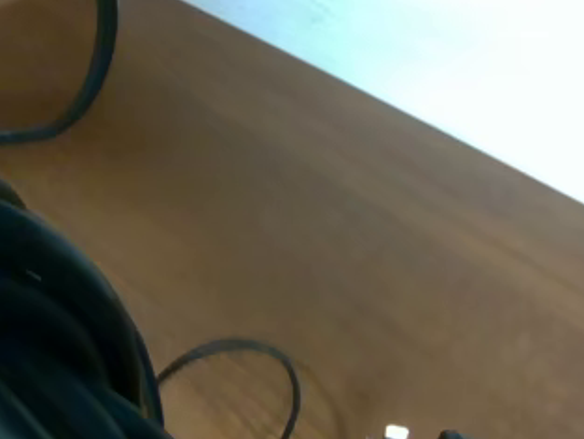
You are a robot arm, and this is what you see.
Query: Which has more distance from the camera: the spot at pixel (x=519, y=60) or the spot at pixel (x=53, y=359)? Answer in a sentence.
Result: Ranking the spot at pixel (x=53, y=359) and the spot at pixel (x=519, y=60) by depth, the farther comes out as the spot at pixel (x=519, y=60).
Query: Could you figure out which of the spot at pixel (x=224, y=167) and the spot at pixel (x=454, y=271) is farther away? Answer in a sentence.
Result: Of the spot at pixel (x=224, y=167) and the spot at pixel (x=454, y=271), the one with the larger depth is the spot at pixel (x=224, y=167).
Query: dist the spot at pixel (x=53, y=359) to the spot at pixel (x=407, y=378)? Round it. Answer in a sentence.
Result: The spot at pixel (x=53, y=359) and the spot at pixel (x=407, y=378) sit about 47 cm from each other.
